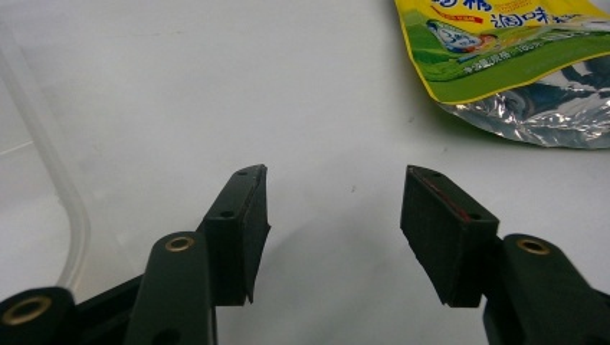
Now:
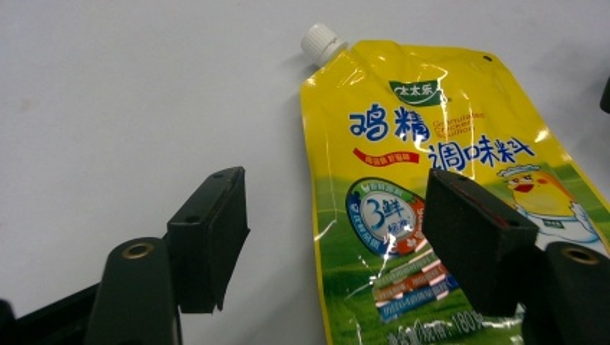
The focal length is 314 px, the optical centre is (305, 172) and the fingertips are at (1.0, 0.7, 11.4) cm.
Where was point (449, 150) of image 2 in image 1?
[508, 18]
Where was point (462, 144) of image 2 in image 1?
[520, 13]
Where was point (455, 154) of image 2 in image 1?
[513, 20]
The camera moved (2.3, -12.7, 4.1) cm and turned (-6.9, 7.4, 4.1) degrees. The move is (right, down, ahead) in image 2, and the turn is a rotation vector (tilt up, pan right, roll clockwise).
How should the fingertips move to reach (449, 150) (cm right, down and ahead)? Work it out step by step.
Same point in image 1: (508, 18)
Lens distortion: small
Without the rotation = (508, 18) rotated by (6.9, -7.4, -4.1) degrees = (454, -32)
Disparity in y = -32 − 150 = -182 px
Pixels from centre = -32 − 172 = -204 px
Depth = (focal length × move down − pixels from centre × move ahead) / disparity = (314 × (-12.7) − (-204) × 4.1) / (-182) = (-3987.8 − (-836.4)) / (-182) = -3151.4 / (-182) = 17.3 cm
Right of the camera = (x − centre x) × depth / focal length = (449 − 305) × 17.3 / 314 = 7.9 cm
Down from the camera = (y − centre y) × depth / focal length = (150 − 172) × 17.3 / 314 = -1.2 cm
Offset = (right, down, depth) − fingertips = (7.9, -1.2, 17.3) − (1.0, 0.7, 11.4) = (6.9, -1.9, 5.9) cm
Between the fingers? no
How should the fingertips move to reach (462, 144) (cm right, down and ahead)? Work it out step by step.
Same point in image 1: (520, 13)
Lens distortion: small
Without the rotation = (520, 13) rotated by (6.9, -7.4, -4.1) degrees = (465, -37)
Disparity in y = -37 − 144 = -181 px
Pixels from centre = -37 − 172 = -209 px
Depth = (focal length × move down − pixels from centre × move ahead) / disparity = (314 × (-12.7) − (-209) × 4.1) / (-181) = (-3987.8 − (-856.9)) / (-181) = -3130.9 / (-181) = 17.3 cm
Right of the camera = (x − centre x) × depth / focal length = (462 − 305) × 17.3 / 314 = 8.7 cm
Down from the camera = (y − centre y) × depth / focal length = (144 − 172) × 17.3 / 314 = -1.5 cm
Offset = (right, down, depth) − fingertips = (8.7, -1.5, 17.3) − (1.0, 0.7, 11.4) = (7.7, -2.2, 5.9) cm
Between the fingers? no
